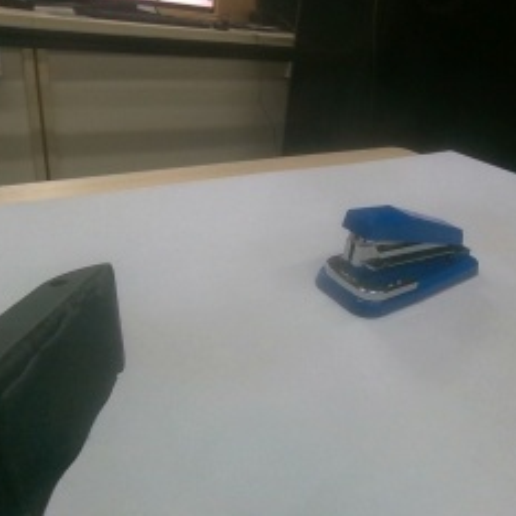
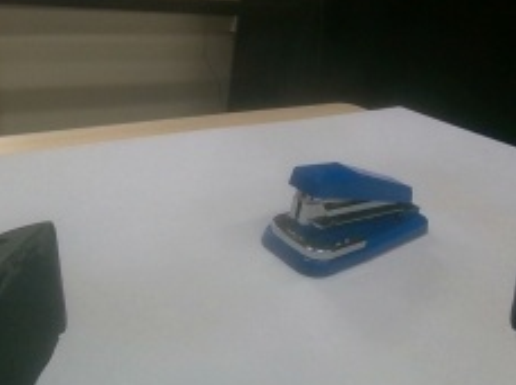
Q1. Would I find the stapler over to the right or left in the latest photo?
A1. right

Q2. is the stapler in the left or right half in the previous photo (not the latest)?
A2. right

